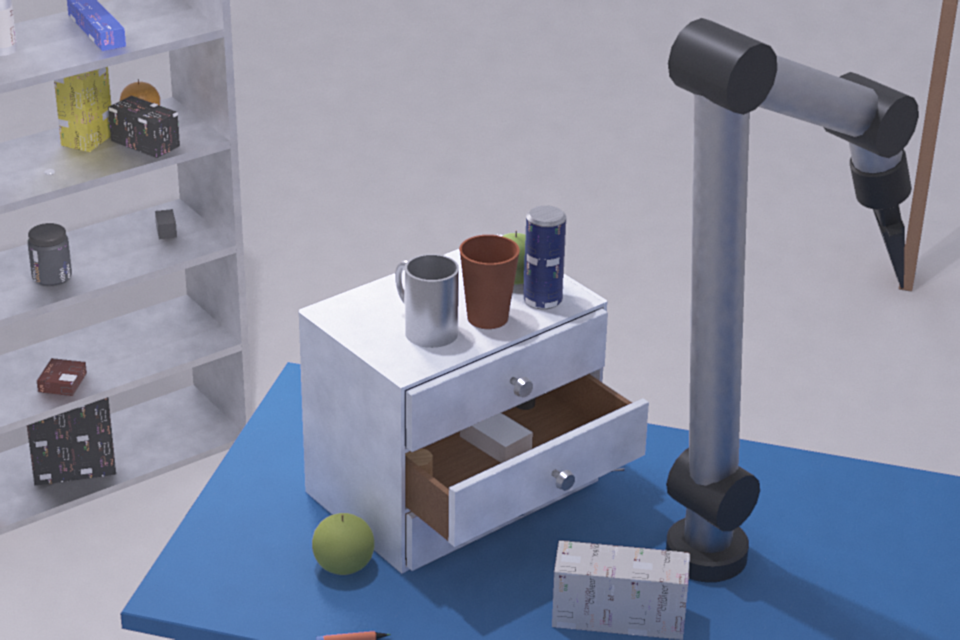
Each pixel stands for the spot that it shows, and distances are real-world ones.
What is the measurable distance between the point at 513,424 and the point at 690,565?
1.006 ft

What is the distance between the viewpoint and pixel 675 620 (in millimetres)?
2467

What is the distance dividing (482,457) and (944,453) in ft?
6.064

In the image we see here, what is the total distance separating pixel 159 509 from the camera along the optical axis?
3969mm

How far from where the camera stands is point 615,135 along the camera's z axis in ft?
17.913

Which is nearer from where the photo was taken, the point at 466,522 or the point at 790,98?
the point at 790,98

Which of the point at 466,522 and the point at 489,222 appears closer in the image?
the point at 466,522

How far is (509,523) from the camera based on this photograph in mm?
2668

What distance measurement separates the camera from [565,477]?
2.507 meters

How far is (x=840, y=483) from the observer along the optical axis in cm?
277.3

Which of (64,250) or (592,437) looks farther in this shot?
(64,250)

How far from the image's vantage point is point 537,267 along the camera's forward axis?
8.388 ft

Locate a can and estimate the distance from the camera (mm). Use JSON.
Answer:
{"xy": [544, 257], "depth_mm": 2546}

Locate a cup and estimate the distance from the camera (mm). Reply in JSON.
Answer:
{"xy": [488, 278], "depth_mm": 2497}

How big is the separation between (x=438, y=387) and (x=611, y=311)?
2234 millimetres

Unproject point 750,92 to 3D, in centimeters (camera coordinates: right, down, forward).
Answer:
(30.4, -25.6, 217.8)

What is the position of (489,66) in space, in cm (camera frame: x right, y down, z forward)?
(2.9, -76.4, 584.1)

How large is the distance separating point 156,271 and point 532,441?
1387 millimetres

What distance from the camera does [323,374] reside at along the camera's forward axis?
8.463 feet
